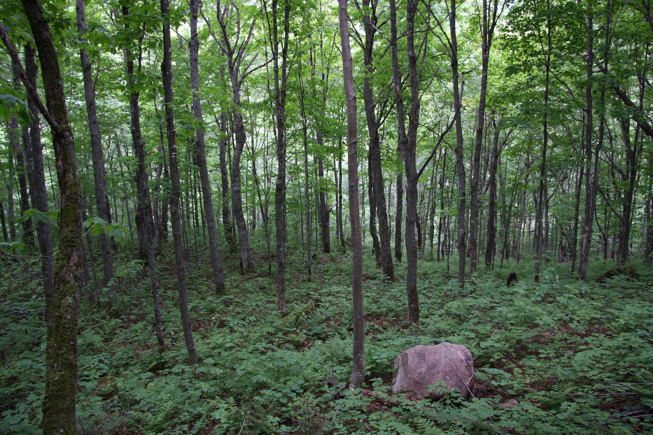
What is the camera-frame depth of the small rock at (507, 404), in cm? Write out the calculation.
Opposite edges: (498, 405), (518, 401)
Real size across the line of sight ≈ 26.5 cm
Apparent size = √((518 - 498)² + (405 - 401)²) = 20 px
Focal length ≈ 290 px
Distance from the camera = focal length × real size / apparent size = 290 × 26.5 / 20 = 384.2 cm
